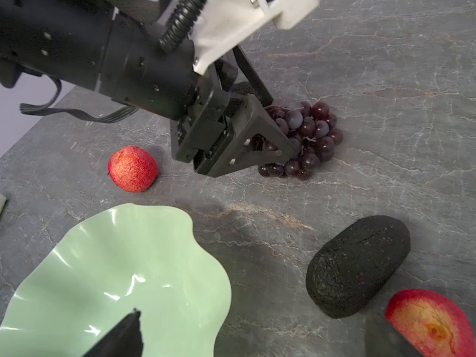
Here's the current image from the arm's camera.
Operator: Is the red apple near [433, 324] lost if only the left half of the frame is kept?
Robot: yes
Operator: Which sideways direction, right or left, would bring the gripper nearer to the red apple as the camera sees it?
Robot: right
